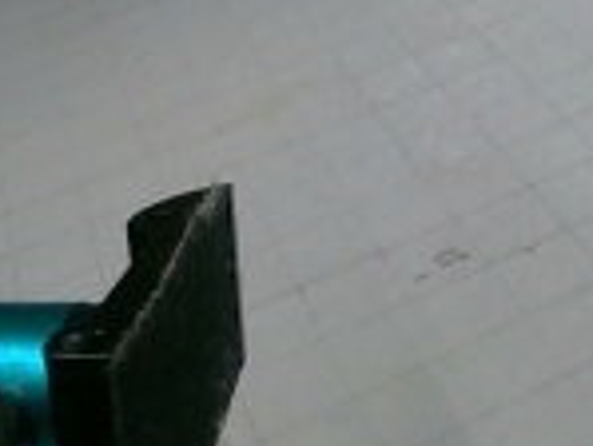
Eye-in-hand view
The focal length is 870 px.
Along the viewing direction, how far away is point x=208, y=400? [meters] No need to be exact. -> Its depth is about 0.10 m.
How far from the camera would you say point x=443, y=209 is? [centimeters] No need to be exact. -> It's 24 cm away.
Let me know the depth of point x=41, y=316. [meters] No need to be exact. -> Roughly 0.08 m.
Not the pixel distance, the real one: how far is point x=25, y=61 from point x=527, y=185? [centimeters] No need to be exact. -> 21 cm or so.
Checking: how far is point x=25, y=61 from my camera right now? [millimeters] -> Estimated at 347 mm.
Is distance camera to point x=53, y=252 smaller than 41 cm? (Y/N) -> Y
